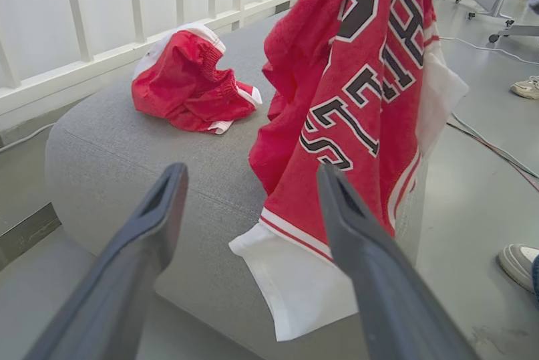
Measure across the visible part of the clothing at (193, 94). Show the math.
Actual size ≈ 14.0 cm
Endpoints: (155, 44), (222, 133)
Apparent size = sqrt((222 - 155)^2 + (133 - 44)^2) = 111 px
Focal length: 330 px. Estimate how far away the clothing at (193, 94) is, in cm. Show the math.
Depth = focal length * actual size / apparent size = 330 * 14.0 / 111 = 41.6 cm
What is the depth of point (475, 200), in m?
0.917
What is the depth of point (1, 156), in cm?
79.7
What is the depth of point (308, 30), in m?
0.251
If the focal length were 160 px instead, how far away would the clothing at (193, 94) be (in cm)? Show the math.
Depth = focal length * actual size / apparent size = 160 * 14.0 / 111 = 20.2 cm
